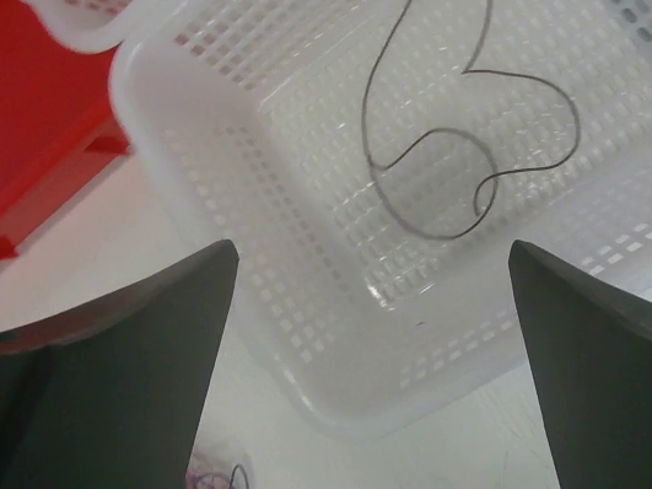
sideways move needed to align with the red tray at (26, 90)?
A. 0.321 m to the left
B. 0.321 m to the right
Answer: A
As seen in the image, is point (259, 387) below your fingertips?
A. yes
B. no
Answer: A
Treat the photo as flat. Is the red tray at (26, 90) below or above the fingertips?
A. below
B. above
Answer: B
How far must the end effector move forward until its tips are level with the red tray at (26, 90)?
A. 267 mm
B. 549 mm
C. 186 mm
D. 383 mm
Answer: A
